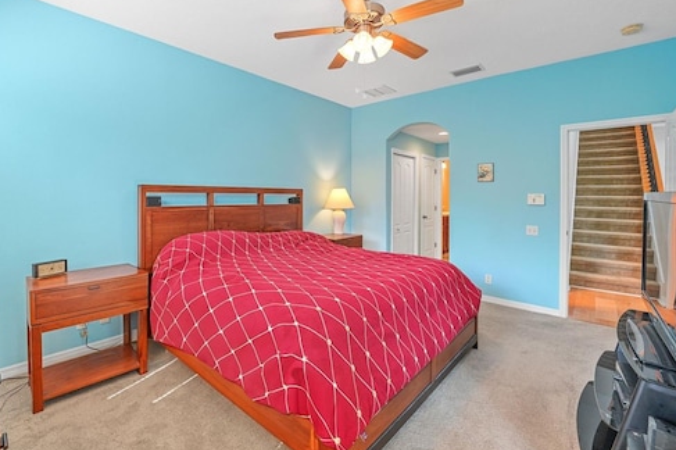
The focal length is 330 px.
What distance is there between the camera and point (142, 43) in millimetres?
2703

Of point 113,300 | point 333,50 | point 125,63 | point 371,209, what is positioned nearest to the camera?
point 113,300

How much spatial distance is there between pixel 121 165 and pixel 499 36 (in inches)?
139

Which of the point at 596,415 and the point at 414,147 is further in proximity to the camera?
the point at 414,147

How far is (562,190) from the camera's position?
3.86 m

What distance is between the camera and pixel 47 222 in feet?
7.40

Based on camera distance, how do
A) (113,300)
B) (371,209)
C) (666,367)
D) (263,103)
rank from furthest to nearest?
(371,209), (263,103), (113,300), (666,367)

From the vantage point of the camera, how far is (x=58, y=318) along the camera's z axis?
1.90m

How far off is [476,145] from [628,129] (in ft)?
13.7

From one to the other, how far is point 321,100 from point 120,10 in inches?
110

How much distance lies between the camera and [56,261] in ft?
7.02

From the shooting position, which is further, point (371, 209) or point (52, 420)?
point (371, 209)

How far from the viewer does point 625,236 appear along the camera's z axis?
17.6 feet

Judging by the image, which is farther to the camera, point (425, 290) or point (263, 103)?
point (263, 103)

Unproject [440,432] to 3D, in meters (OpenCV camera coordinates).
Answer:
(0.54, 1.14, 1.99)

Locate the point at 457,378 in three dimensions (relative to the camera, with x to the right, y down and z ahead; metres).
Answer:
(0.82, 1.08, 2.56)

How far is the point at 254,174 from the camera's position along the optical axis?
378 cm

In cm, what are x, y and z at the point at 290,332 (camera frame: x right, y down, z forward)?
(-23, 48, 151)

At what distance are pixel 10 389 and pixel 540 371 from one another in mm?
3719

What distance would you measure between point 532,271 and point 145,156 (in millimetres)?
4267

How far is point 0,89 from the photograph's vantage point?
1.98 meters

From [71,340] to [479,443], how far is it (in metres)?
2.87

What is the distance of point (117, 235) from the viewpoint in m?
2.64
